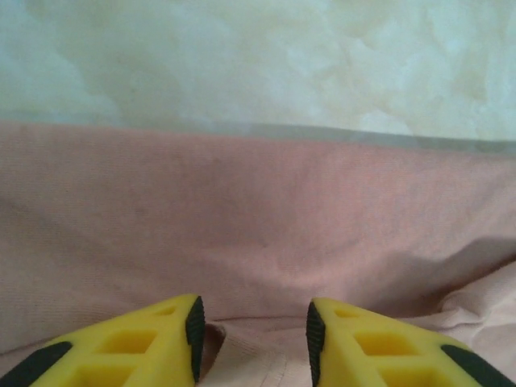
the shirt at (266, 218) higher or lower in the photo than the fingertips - higher
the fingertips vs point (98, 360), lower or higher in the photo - higher
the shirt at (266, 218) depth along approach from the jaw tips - 4 cm
